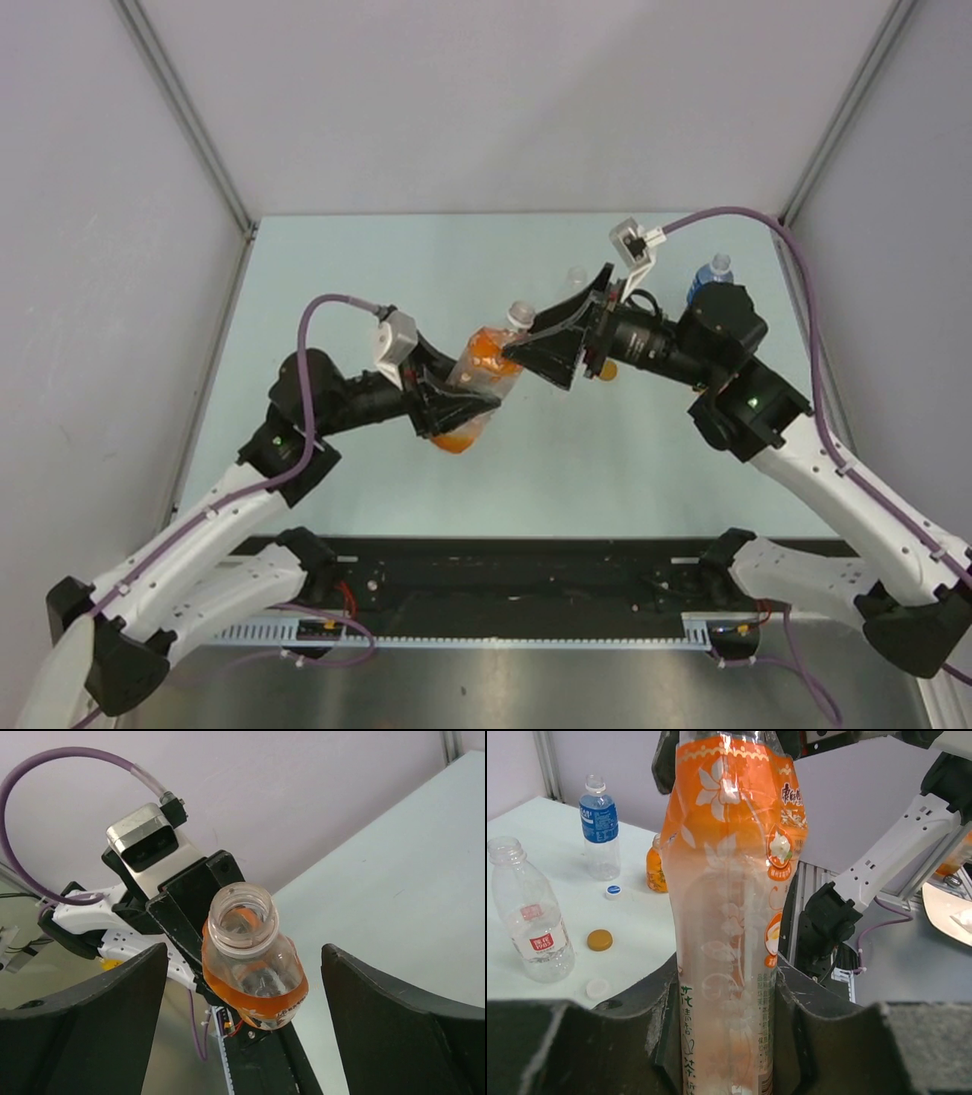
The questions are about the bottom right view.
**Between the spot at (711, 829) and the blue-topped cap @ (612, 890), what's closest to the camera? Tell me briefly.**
Should be the spot at (711, 829).

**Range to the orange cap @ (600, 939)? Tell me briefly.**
50.0 centimeters or so.

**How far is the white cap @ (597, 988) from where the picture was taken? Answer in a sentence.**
The white cap @ (597, 988) sits about 44.3 centimeters away.

